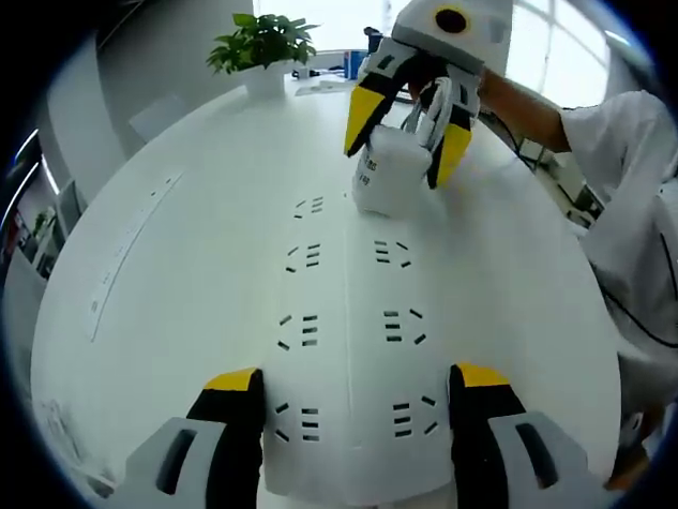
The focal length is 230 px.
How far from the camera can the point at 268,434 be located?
73 millimetres

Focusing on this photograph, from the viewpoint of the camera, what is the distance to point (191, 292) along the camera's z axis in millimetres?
157

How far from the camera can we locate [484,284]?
0.145 m

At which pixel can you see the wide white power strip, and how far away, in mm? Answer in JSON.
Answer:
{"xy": [351, 318], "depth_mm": 102}

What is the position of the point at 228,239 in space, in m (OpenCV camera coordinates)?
(-0.100, -0.014, 0.189)

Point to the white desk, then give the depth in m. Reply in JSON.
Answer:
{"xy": [169, 318], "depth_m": 0.142}

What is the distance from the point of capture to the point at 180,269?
0.172 metres

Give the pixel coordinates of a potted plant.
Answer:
(266, 45)

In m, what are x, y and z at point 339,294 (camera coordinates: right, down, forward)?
(0.000, 0.019, 0.110)

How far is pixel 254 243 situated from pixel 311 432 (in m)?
0.150

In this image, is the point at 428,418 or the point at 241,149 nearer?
the point at 428,418

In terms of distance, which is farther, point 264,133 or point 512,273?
point 264,133

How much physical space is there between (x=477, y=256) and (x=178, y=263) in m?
0.267

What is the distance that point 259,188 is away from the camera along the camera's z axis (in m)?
0.234

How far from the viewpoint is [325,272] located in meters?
0.119

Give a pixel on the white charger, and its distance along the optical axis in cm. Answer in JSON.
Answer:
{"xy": [383, 179], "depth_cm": 12.9}

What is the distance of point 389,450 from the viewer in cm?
6.5

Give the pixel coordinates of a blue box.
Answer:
[352,65]

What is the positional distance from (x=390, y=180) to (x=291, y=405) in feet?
0.426

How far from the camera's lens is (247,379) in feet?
0.275

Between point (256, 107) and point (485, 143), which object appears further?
point (256, 107)

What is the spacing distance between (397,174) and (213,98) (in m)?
1.403
